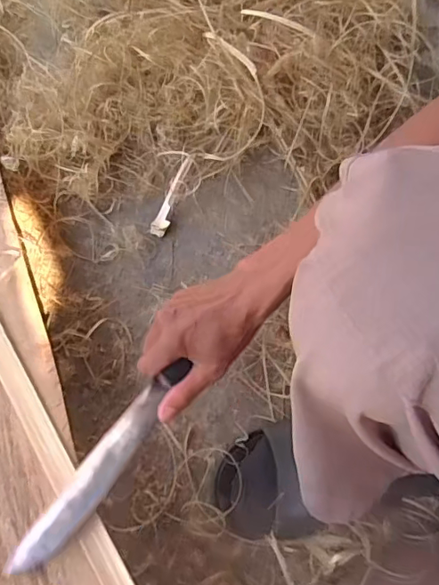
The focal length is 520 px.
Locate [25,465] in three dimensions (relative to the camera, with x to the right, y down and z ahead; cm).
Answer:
(-17.1, 14.7, 46.4)

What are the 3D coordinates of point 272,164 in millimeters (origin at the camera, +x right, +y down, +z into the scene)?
(74, -193, 756)

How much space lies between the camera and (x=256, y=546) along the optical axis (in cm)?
54.9

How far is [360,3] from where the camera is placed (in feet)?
2.427

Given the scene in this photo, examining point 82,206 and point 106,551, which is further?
point 82,206

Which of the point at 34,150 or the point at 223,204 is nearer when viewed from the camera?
the point at 34,150

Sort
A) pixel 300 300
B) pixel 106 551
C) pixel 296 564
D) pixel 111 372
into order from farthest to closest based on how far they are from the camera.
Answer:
pixel 111 372
pixel 296 564
pixel 106 551
pixel 300 300

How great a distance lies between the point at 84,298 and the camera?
2.104 feet

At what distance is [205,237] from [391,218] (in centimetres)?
53.2

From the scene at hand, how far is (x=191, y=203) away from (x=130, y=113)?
0.548 feet

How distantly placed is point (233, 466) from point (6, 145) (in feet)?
1.584

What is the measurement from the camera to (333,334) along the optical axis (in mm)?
197

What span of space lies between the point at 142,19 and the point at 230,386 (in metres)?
0.546

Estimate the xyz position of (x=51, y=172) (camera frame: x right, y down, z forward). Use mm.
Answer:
(-232, -168, 691)

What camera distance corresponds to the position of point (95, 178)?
0.695m

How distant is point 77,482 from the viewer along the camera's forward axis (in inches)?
17.86

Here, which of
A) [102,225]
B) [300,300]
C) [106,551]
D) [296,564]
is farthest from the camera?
[102,225]

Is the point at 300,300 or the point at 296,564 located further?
the point at 296,564

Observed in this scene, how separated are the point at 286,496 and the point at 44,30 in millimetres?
786

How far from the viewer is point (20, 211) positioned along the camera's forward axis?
0.677 metres

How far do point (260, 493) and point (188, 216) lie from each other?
360 millimetres

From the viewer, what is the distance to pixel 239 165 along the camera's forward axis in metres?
0.760

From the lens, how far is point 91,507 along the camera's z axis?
0.443 m
